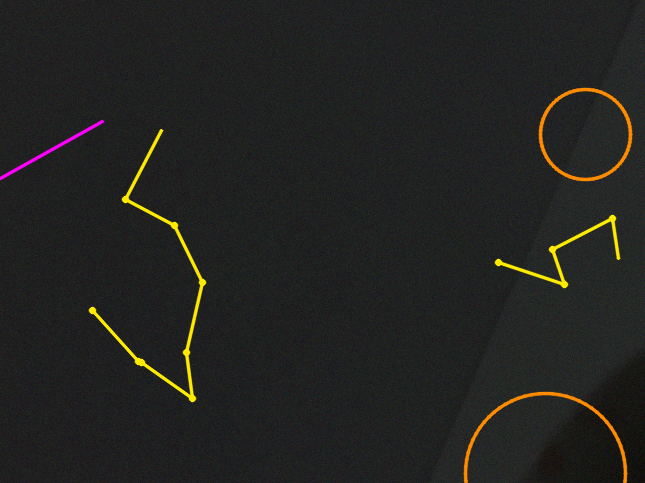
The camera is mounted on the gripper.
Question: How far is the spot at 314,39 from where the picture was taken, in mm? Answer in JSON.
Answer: {"estimate_mm": 520}

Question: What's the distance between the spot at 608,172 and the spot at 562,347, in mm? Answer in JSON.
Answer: {"estimate_mm": 94}

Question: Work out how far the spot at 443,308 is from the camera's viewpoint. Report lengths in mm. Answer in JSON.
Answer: {"estimate_mm": 533}

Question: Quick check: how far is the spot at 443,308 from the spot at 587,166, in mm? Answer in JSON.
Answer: {"estimate_mm": 95}

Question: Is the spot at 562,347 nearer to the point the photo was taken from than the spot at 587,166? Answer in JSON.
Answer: {"estimate": true}

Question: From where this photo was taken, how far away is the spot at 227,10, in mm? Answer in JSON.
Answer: {"estimate_mm": 502}

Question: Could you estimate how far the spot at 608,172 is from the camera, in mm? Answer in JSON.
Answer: {"estimate_mm": 531}

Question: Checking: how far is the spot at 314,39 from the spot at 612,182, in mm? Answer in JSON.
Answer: {"estimate_mm": 141}

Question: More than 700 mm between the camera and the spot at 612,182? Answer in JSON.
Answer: {"estimate": false}

